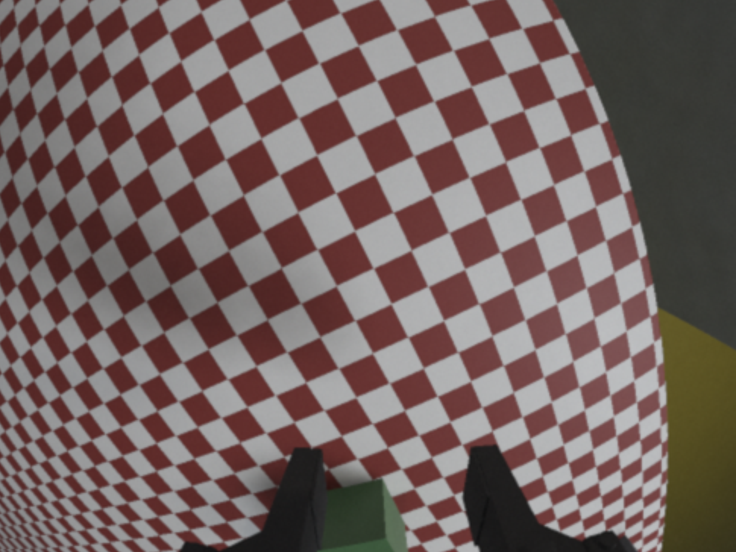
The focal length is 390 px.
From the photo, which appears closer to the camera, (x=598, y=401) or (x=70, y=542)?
(x=598, y=401)

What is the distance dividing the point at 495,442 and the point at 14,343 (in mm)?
258

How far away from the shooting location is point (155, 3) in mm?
114

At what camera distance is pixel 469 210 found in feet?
0.443

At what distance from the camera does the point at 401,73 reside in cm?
12.3

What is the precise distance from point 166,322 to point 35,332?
89 millimetres

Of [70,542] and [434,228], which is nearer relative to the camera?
[434,228]

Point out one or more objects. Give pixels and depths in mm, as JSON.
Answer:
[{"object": "cube", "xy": [363, 539], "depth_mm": 131}]

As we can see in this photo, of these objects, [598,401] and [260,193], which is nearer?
[260,193]

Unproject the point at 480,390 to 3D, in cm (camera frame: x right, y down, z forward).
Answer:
(4.7, 4.8, 15.3)

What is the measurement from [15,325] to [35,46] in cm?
14.2

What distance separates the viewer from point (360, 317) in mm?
145

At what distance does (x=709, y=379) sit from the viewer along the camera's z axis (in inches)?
47.00

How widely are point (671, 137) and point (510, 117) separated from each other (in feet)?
1.657

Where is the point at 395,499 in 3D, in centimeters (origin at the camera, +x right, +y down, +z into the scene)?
(1.2, 11.0, 16.8)

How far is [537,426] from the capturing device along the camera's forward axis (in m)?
0.158

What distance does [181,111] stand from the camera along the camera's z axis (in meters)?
0.126

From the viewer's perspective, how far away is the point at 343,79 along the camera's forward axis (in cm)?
12.4
